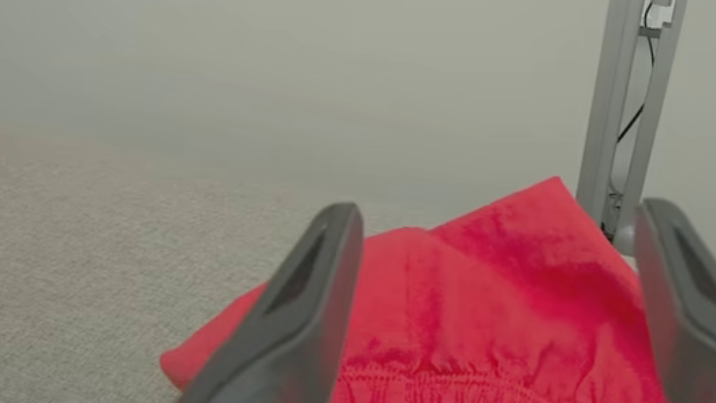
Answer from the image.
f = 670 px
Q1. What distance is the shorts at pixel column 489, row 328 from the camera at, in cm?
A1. 21.7

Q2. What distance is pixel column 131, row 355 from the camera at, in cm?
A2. 31.4

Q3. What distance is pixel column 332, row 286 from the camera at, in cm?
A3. 9.1

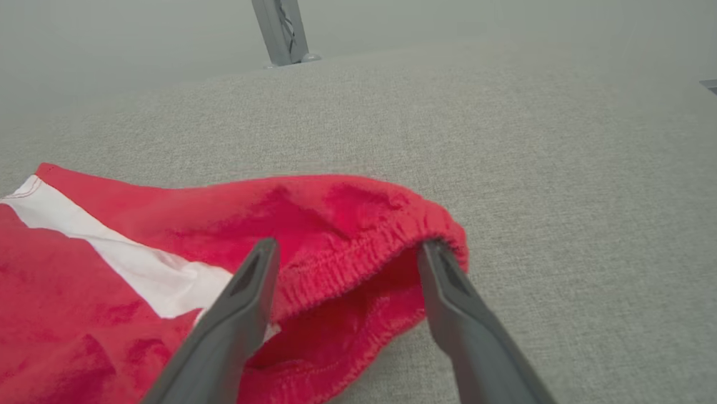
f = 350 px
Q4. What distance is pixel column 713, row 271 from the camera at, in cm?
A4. 15.4

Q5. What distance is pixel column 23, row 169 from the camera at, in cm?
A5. 26.2

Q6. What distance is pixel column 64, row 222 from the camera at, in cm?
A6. 19.8

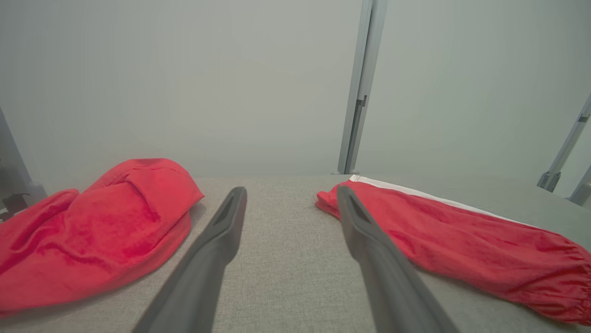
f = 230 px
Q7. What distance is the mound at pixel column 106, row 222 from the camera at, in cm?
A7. 23.4

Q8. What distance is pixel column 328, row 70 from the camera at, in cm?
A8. 64.2

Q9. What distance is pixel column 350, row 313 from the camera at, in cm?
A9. 20.7

